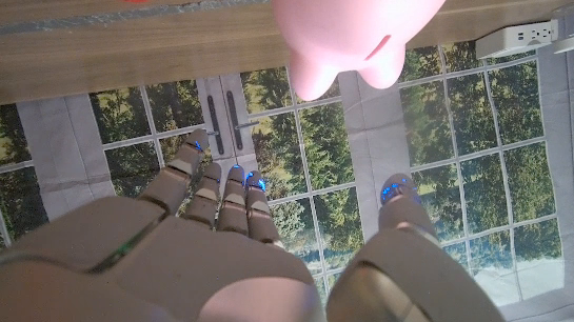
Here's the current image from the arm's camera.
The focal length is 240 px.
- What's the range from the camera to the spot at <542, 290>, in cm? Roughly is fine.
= 68
